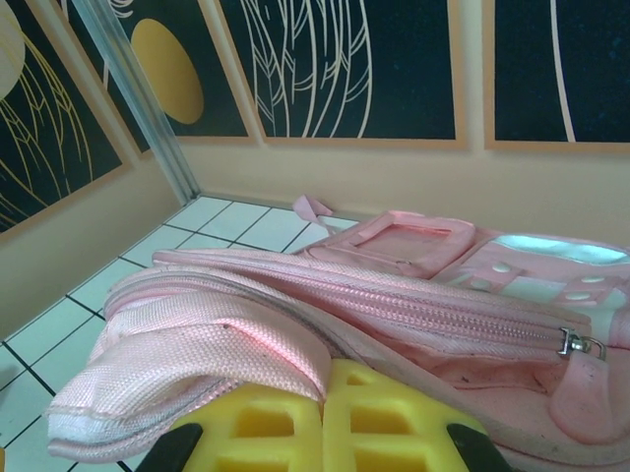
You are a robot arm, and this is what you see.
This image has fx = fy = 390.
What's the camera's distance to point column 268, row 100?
about 22.8 in
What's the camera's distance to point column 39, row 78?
about 24.4 in
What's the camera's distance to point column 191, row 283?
about 4.1 in
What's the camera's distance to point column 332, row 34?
about 18.0 in
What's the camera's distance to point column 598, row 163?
about 14.9 in
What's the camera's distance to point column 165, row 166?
about 31.7 in
